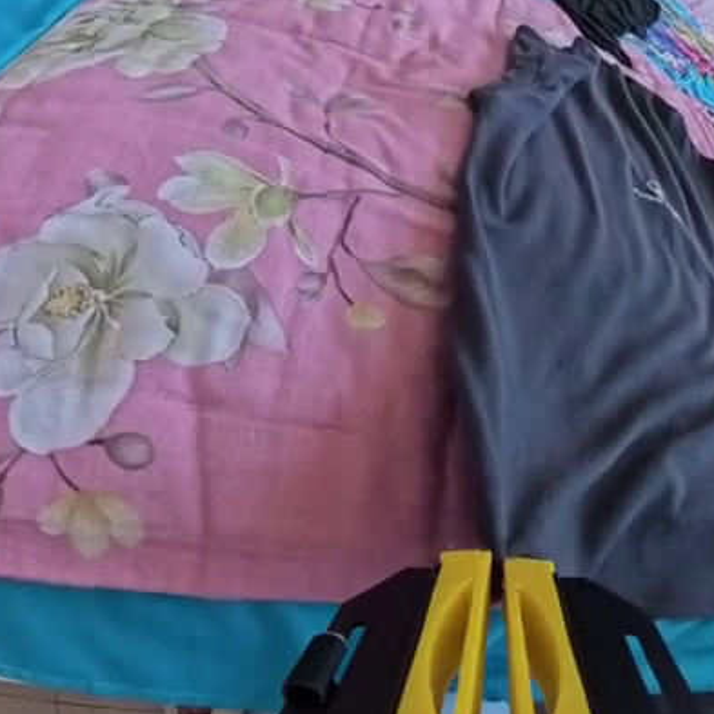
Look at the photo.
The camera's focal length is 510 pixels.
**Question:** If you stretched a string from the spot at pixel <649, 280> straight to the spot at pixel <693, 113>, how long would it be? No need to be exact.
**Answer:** 0.49 m

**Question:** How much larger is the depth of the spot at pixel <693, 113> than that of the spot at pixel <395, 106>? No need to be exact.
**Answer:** 0.27 m

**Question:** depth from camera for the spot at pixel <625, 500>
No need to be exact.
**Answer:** 0.24 m

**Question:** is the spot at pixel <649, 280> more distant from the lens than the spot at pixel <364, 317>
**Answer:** yes

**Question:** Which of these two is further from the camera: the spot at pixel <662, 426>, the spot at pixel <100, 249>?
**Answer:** the spot at pixel <662, 426>

